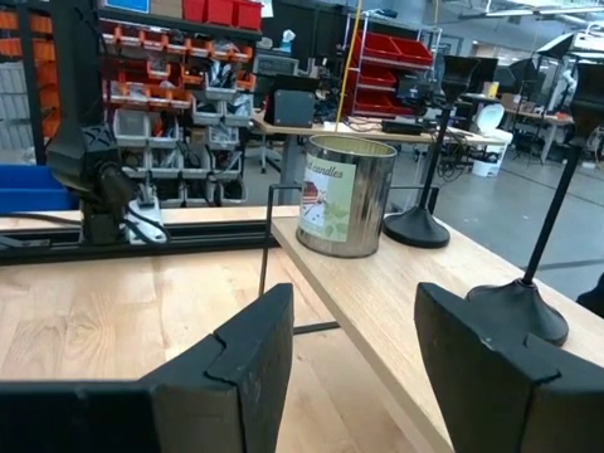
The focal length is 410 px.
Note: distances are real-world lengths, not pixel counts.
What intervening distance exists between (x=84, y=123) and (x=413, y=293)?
17.72 inches

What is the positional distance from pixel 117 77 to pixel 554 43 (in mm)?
5306

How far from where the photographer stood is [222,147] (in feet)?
7.461

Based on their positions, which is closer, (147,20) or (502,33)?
(147,20)

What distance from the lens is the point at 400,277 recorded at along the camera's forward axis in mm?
325

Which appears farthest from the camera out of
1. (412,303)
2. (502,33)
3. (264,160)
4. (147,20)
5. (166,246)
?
(502,33)

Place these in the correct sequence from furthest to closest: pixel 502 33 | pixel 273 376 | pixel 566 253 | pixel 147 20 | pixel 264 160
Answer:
pixel 502 33
pixel 264 160
pixel 566 253
pixel 147 20
pixel 273 376

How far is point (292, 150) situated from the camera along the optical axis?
2.671 metres

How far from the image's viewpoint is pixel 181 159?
2260 millimetres

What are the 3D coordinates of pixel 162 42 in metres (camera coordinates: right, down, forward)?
(-0.696, -0.925, 2.057)

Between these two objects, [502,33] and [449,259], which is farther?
[502,33]

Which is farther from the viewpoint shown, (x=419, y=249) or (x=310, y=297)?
(x=310, y=297)

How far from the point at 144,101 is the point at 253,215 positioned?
159.6 cm

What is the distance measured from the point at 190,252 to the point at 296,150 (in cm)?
210.3

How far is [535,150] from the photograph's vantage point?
5.728 metres

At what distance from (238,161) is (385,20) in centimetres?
383.4

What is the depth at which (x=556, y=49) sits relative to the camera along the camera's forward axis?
499.4cm

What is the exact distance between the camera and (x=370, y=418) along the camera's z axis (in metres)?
0.374

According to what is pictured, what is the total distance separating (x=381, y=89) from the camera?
4974 millimetres

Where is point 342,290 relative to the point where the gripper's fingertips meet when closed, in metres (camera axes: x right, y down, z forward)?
(0.016, 0.027, 0.189)

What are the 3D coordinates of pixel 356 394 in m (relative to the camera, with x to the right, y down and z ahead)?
(0.055, 0.167, 0.401)

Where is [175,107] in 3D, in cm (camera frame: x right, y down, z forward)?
(-65.7, -61.9, 213.6)

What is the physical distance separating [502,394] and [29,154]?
3.085 metres

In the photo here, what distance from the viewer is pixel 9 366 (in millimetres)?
388

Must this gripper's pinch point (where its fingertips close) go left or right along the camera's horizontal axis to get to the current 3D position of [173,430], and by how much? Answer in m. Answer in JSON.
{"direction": "left", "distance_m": 0.027}

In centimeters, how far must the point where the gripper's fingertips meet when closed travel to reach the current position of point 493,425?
4.8

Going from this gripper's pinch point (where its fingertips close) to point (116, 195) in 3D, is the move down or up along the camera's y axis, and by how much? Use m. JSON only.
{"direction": "up", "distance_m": 0.061}
